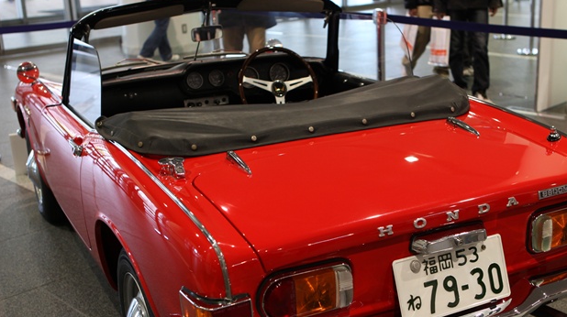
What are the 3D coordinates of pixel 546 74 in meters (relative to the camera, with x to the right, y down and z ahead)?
(2.47, -0.79, 6.76)

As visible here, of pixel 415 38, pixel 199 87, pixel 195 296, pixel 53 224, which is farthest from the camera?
pixel 415 38

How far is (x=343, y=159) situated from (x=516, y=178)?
0.56 meters

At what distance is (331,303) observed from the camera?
6.80ft

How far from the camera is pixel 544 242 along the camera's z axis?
233 centimetres

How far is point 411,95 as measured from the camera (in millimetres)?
2902

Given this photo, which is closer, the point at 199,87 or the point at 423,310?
the point at 423,310

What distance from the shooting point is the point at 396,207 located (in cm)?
211

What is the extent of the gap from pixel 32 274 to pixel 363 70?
18.9 ft

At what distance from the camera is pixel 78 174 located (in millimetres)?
2997

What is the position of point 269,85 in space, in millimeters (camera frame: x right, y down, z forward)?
(-63, -328, 3328)

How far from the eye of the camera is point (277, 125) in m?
2.61

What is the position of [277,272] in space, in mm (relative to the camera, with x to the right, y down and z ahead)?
(-16, 313, 1997)

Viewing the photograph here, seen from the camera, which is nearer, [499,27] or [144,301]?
[144,301]

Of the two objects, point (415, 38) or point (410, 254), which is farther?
point (415, 38)

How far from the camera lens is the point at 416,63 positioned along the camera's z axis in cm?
898

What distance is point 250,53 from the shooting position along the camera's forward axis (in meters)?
3.48

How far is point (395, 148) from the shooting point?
252cm

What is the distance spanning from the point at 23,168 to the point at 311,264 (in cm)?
389

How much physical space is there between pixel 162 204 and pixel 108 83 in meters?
1.35

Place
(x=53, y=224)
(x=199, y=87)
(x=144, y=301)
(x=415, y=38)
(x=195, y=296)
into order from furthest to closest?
(x=415, y=38) → (x=53, y=224) → (x=199, y=87) → (x=144, y=301) → (x=195, y=296)

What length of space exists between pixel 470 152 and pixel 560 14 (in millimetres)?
4805

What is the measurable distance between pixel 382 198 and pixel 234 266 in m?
0.51
